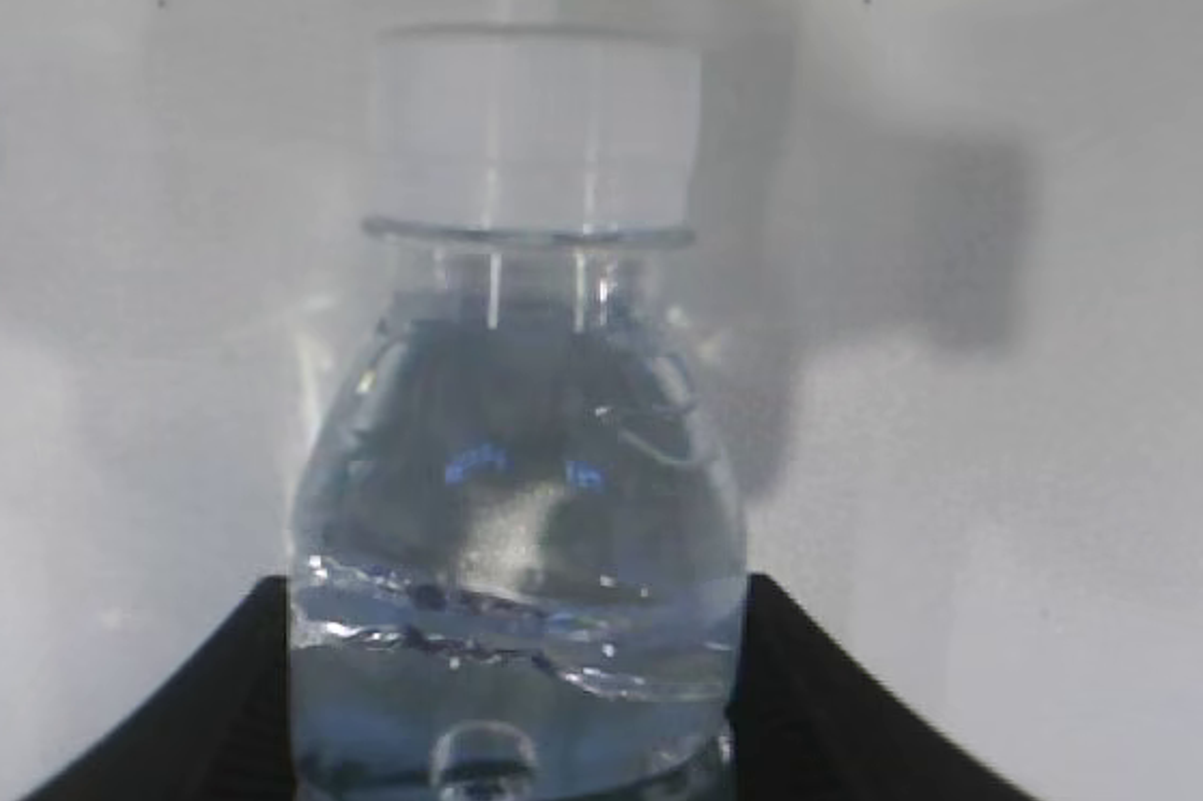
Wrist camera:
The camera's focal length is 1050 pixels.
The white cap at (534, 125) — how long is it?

0.040 m.

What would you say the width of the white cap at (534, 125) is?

0.026 m.

